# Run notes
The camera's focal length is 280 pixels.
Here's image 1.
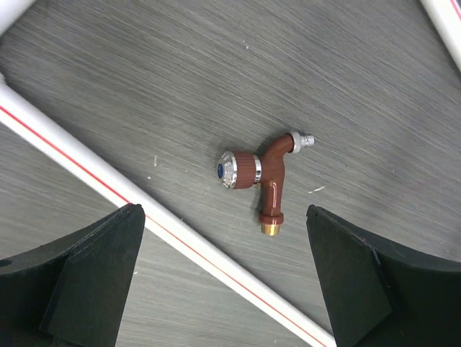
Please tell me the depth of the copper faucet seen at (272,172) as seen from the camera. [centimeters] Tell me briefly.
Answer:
Estimated at 28.6 centimetres.
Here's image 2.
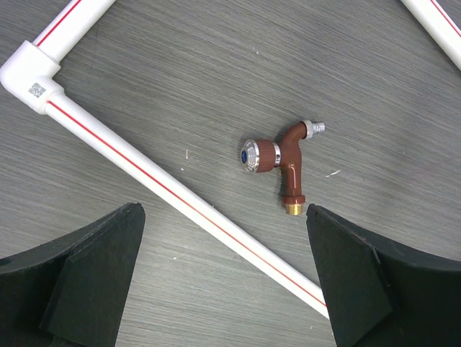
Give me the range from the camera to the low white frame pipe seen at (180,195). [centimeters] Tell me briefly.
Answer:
That's 29.6 centimetres.
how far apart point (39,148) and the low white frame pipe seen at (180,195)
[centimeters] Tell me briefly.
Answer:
Straight line: 15.1 centimetres.
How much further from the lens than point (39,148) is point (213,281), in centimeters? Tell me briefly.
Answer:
Roughly 4.9 centimetres.
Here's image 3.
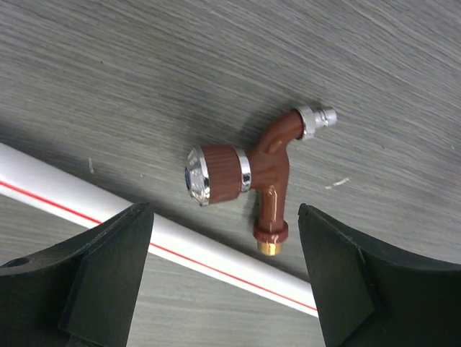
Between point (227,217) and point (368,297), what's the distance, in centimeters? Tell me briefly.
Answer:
They're about 15.3 centimetres apart.
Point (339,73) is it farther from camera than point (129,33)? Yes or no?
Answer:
Yes
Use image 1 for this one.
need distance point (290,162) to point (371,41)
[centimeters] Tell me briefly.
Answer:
I'd say 16.4 centimetres.
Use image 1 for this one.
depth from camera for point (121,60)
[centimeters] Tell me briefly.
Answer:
Looks like 25.3 centimetres.
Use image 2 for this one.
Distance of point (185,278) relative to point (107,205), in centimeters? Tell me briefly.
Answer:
That's roughly 12.1 centimetres.
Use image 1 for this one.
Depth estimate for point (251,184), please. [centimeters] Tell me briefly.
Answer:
27.7 centimetres, roughly.
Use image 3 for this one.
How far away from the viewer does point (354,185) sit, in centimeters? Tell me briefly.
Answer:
Close to 23.9 centimetres.
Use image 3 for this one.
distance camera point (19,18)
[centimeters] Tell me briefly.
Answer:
14.6 centimetres.
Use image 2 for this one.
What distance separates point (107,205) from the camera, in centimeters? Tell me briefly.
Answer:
30.3 centimetres, roughly.
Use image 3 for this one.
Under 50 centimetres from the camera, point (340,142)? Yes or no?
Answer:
Yes
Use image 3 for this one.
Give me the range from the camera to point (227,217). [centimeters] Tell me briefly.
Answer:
Point (227,217) sits about 22.2 centimetres away.
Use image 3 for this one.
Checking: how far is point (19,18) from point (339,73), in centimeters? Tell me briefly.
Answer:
My estimate is 19.4 centimetres.
